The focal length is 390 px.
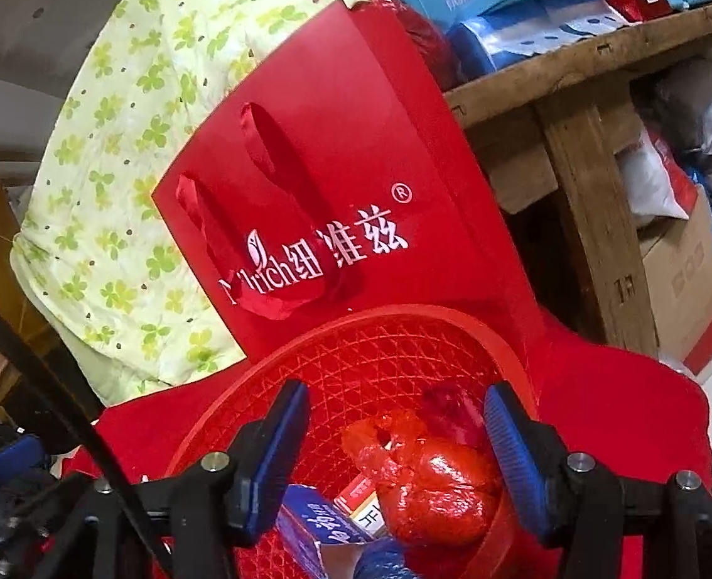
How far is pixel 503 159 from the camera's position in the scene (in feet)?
1.23

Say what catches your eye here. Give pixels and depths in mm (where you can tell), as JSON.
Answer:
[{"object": "blue carton", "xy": [318, 525], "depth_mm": 199}, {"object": "crumpled red plastic bag", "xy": [436, 487], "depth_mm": 157}, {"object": "red mesh basket", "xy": [361, 349]}, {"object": "red paper gift bag", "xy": [324, 231], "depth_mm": 296}, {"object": "wooden bench", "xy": [607, 48], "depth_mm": 311}]

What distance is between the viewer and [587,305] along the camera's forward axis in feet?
1.48

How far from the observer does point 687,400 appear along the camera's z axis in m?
0.24

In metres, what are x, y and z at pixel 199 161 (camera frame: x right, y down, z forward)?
(-0.146, -0.116, 0.322)

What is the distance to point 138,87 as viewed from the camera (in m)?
0.94

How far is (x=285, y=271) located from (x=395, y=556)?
258 mm

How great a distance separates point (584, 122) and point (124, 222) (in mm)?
1184

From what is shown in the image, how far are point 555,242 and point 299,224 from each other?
35.8 centimetres

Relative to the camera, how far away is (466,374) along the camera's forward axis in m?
0.21

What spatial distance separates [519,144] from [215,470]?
0.41 m

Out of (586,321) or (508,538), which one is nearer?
(508,538)

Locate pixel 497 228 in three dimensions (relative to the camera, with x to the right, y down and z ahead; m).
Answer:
(0.099, -0.043, 0.257)

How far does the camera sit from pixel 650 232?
19.42 inches

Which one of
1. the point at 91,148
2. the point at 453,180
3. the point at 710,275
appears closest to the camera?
the point at 453,180

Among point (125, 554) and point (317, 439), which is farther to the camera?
point (317, 439)

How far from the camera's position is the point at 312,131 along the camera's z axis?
248 millimetres

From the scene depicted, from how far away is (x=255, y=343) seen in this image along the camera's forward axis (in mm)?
445
